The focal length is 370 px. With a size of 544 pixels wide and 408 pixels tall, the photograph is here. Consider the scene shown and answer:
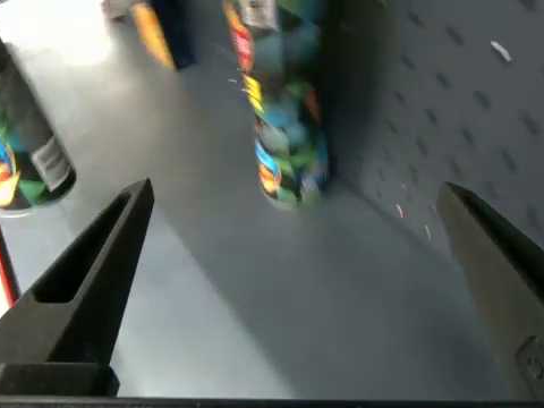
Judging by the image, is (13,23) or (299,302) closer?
(299,302)

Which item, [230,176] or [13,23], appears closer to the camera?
[230,176]

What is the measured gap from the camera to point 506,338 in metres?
0.087

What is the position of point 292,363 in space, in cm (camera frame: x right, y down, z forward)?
(1.6, 11.8, 27.4)

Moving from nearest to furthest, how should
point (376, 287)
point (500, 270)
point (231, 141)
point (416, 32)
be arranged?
1. point (500, 270)
2. point (416, 32)
3. point (376, 287)
4. point (231, 141)

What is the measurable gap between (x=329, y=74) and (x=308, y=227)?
13.4 cm

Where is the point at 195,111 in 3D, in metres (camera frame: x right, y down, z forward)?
(-0.095, -0.115, 0.459)

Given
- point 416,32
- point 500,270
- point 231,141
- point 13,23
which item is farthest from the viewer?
point 13,23

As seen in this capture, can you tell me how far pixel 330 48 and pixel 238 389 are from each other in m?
0.261

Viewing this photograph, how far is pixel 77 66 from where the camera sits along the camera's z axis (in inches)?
21.59

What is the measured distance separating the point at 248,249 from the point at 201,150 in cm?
14.3

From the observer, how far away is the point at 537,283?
0.085 m

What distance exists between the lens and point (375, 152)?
30.9 centimetres

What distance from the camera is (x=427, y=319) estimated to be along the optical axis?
28.1 centimetres

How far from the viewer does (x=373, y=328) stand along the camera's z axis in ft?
0.927

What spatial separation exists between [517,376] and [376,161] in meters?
0.245

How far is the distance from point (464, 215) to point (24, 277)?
37.2 cm

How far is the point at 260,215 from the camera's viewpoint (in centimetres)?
35.5

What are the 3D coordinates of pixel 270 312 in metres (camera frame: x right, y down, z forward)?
(-0.001, 0.088, 0.300)

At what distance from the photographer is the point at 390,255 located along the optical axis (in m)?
0.315

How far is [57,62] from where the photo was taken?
1.842ft

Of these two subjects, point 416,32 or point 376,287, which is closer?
point 416,32
